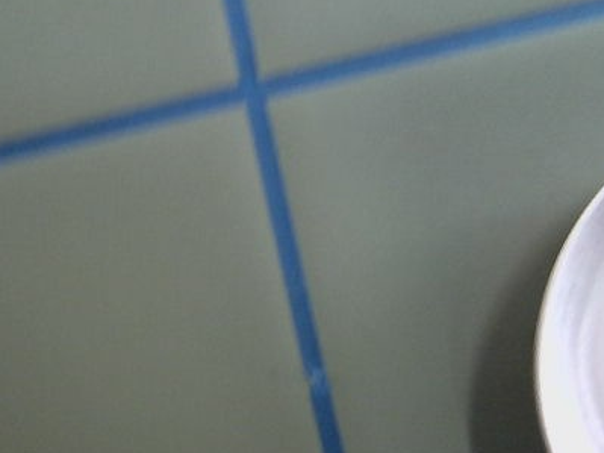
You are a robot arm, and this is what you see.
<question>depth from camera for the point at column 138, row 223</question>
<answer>32.5 centimetres</answer>
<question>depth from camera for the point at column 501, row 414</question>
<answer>33.8 centimetres</answer>
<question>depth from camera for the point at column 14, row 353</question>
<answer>31.6 centimetres</answer>
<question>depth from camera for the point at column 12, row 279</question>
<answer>31.8 centimetres</answer>
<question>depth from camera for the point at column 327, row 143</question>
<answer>33.5 centimetres</answer>
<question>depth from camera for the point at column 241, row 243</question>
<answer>32.9 centimetres</answer>
